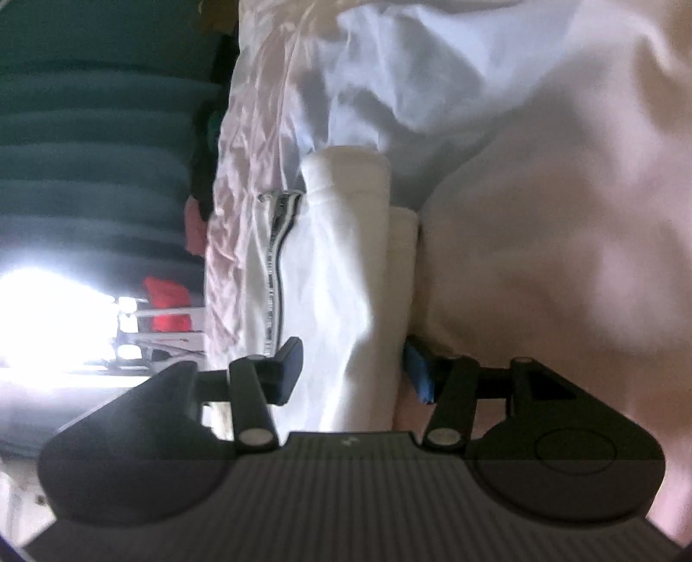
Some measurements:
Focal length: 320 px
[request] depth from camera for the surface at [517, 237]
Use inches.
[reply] 5 inches or so.
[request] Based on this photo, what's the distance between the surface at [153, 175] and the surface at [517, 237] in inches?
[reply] Around 62 inches.
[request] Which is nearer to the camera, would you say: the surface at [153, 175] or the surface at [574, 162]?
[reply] That's the surface at [574, 162].
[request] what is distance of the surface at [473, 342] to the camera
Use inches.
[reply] The depth is 5 inches.
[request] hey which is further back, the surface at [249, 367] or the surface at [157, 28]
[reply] That would be the surface at [157, 28].
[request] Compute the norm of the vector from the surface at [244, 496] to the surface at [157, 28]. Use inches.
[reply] My estimate is 68 inches.
